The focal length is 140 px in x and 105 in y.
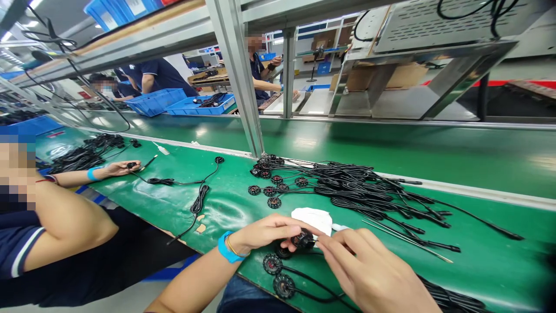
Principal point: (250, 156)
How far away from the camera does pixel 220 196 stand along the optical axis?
1.455 feet

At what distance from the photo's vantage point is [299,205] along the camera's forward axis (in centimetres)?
37.5

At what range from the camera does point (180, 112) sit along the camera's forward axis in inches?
44.40

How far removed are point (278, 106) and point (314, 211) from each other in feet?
3.580

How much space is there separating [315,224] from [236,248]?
0.196m

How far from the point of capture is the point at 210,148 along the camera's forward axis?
67.9 centimetres

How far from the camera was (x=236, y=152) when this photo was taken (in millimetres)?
614

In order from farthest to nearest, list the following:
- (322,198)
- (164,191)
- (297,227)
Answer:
(164,191) → (322,198) → (297,227)

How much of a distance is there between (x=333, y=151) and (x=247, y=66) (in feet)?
2.095

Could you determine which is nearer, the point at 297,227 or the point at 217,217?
the point at 297,227

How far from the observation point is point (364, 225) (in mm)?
318

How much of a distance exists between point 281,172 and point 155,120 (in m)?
1.558

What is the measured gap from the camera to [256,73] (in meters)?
1.153

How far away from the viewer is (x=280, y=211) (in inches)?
14.63

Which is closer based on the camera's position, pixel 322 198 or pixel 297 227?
pixel 297 227

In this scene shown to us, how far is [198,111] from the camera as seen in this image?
3.510 feet

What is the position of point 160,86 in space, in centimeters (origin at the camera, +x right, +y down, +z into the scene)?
(-101.2, -103.4, 152.7)

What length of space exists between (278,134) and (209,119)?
683 millimetres

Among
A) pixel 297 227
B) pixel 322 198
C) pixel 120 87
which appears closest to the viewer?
pixel 297 227

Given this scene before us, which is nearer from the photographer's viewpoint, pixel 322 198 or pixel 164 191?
pixel 322 198

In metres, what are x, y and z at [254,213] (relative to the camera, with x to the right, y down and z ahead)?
(0.011, 0.210, 0.376)

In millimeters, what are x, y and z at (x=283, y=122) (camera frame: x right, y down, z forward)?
(192, -260, 796)

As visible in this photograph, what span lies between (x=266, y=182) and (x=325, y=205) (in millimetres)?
182
